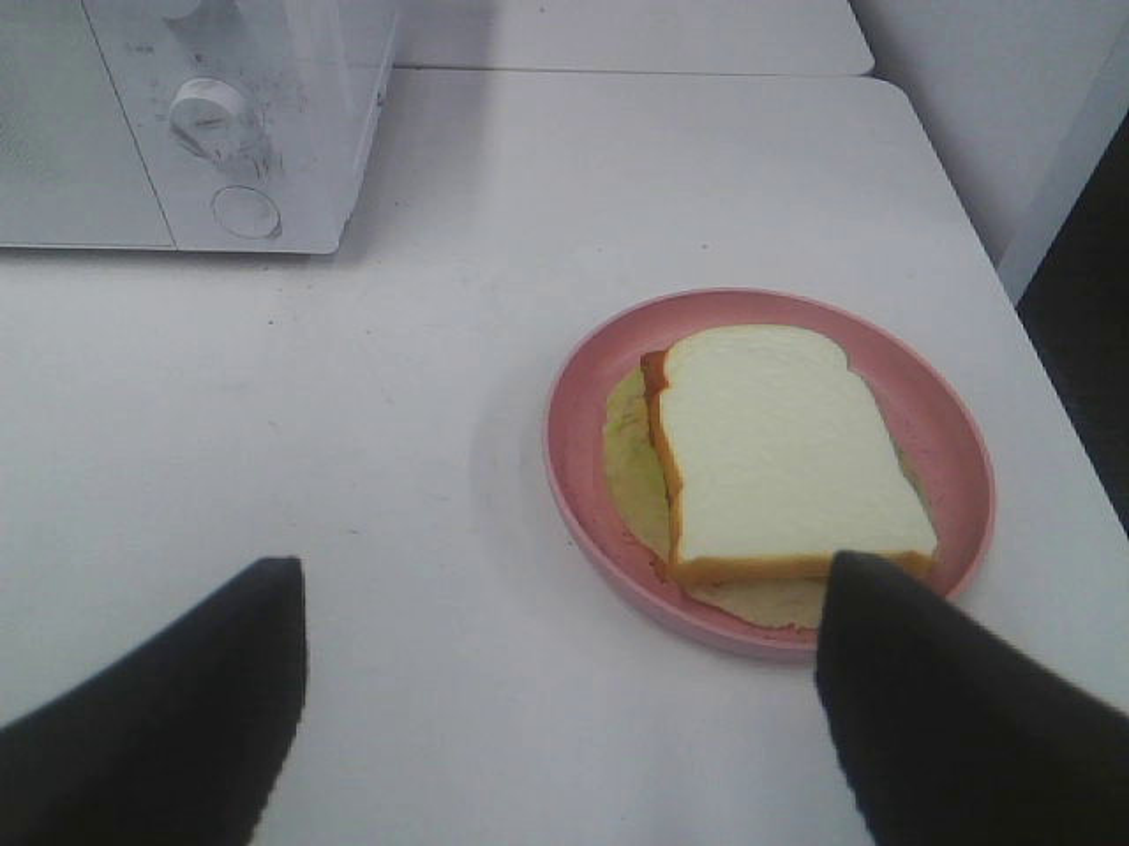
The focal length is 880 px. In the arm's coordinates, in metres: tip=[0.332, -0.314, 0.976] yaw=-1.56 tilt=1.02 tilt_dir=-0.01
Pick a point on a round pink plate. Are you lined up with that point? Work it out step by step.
Round pink plate: at (583, 415)
Spot straight below the gripper: below the image
Gap right in the image ≈ 0.023 m
Gap up in the image ≈ 0.215 m
Image right, in the arm's axes = (cos(yaw), sin(yaw)) = (cos(-1.56), sin(-1.56)) = (0.011, -1.000)
Image up, in the arm's axes = (-sin(yaw), cos(yaw)) = (1.000, 0.011)
Move = gap right × image right + gap up × image up = 0.023 × (0.011, -1.000) + 0.215 × (1.000, 0.011) = (0.215, -0.021) m
Target = tip + move = (0.332, -0.314) + (0.215, -0.021) = (0.547, -0.335) m
Distance to move = √(0.215² + (-0.021)²) = 0.216 m
Lined up (within 0.02 m)? 0.216 ≥ 0.02, so no
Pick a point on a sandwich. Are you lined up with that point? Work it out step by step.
Sandwich: at (785, 455)
Spot straight below the gripper: below the image
Gap right in the image ≈ 0.109 m
Gap up in the image ≈ 0.163 m
Image right, in the arm's axes = (cos(yaw), sin(yaw)) = (cos(-1.56), sin(-1.56)) = (0.011, -1.000)
Image up, in the arm's axes = (-sin(yaw), cos(yaw)) = (1.000, 0.011)
Move = gap right × image right + gap up × image up = 0.109 × (0.011, -1.000) + 0.163 × (1.000, 0.011) = (0.164, -0.107) m
Target = tip + move = (0.332, -0.314) + (0.164, -0.107) = (0.496, -0.421) m
Distance to move = √(0.164² + (-0.107)²) = 0.196 m
Lined up (within 0.02 m)? 0.196 ≥ 0.02, so no
